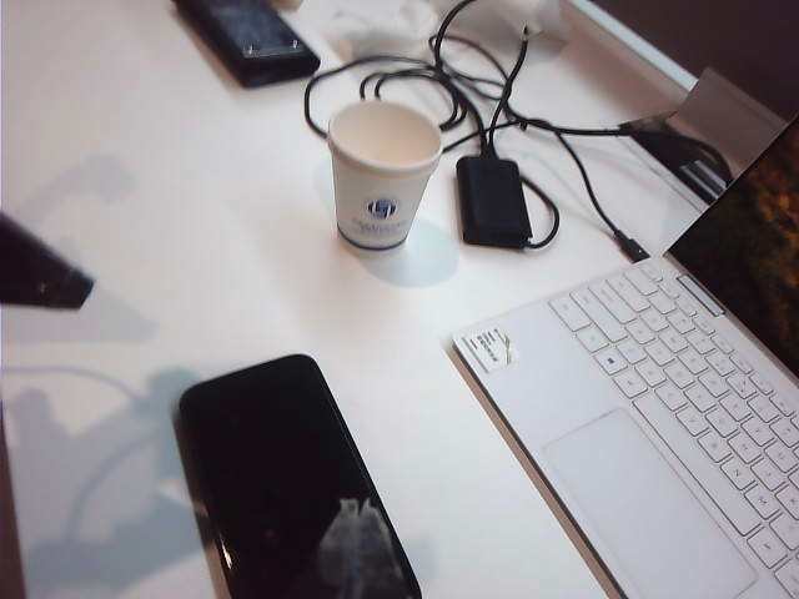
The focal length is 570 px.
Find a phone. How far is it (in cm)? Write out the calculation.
Position in the image: (289, 479)
Edge pixels: (203, 539), (365, 465)
Apparent span = sqrt((365 - 203)**2 + (539 - 465)**2) = 178 px
Real span ~ 8.7 cm
Depth = focal length * real span / apparent span = 570 * 8.7 / 178 = 27.9 cm
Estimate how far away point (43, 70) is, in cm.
50.4
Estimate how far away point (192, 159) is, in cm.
45.9
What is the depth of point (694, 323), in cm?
41.8
